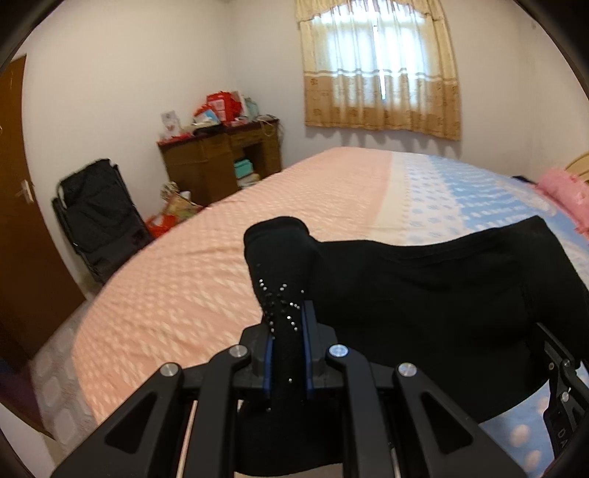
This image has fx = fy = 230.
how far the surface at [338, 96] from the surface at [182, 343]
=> approx. 2.234 m
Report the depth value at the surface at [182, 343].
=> approx. 0.209 m
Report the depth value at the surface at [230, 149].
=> approx. 1.665 m
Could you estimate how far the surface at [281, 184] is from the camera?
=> approx. 0.649 m
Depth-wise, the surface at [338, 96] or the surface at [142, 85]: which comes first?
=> the surface at [142, 85]
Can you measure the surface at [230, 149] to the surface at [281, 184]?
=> approx. 1.277 m
